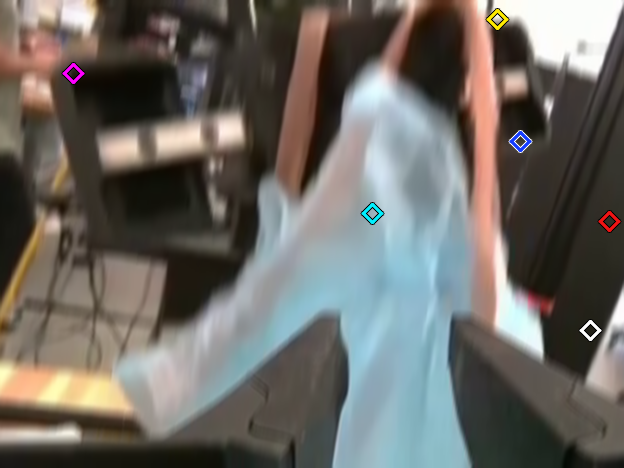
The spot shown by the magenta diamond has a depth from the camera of 167 millimeters.
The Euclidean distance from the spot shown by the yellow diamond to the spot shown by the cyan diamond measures 132 millimeters.
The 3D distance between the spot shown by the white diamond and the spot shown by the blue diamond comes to 3169 millimeters.
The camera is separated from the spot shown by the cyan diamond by 136 millimeters.
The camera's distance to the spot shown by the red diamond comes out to 2727 millimeters.
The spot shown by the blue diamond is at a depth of 219 millimeters.
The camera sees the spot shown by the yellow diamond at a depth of 214 millimeters.
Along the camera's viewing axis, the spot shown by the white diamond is 2899 millimeters out.
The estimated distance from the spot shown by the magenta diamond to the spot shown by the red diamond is 3097 millimeters.
